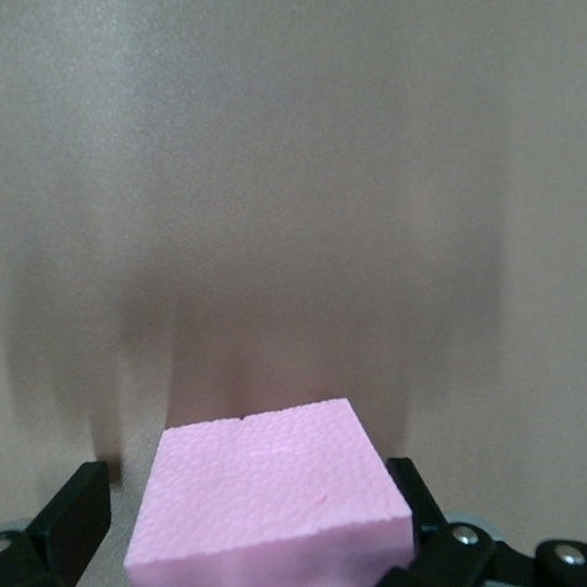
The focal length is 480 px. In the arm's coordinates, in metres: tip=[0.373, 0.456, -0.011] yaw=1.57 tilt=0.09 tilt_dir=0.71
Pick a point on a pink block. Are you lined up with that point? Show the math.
Pink block: pixel (267, 495)
Going straight down, the gripper lands at: (248, 467)
Gap right in the picture: about 0.004 m
Gap up in the picture: about 0.022 m, ignoring height (the point only appears below the landing spot because of the viewpoint)
Picture right, in the arm's axes = (cos(yaw), sin(yaw)) = (cos(1.57), sin(1.57)) = (0.001, 1.000)
Picture up, in the arm's axes = (-sin(yaw), cos(yaw)) = (-1.000, 0.001)
Move = gap right * picture right + gap up * picture up = 0.004 * (0.001, 1.000) + 0.022 * (-1.000, 0.001) = (-0.022, 0.004) m
New position = tip + move = (0.373, 0.456) + (-0.022, 0.004) = (0.351, 0.460) m
Distance to move = sqrt((-0.022)^2 + 0.004^2) = 0.022 m
Lined up (within 0.02 m)? 0.022 >= 0.02, so no
